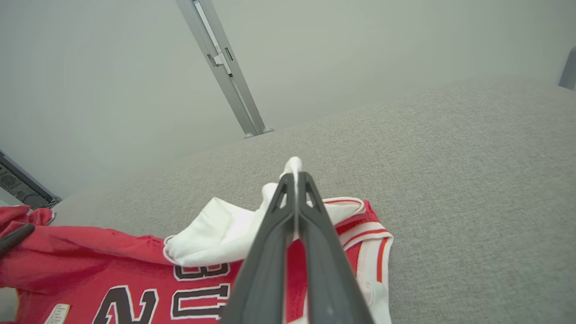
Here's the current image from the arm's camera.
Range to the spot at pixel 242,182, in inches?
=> 12.2
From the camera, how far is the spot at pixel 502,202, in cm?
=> 18.0
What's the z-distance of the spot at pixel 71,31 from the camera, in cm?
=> 57.6
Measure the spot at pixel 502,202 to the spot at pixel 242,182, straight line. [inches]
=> 10.8
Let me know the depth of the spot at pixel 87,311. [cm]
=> 22.2
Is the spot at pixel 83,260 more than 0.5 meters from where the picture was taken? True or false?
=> False
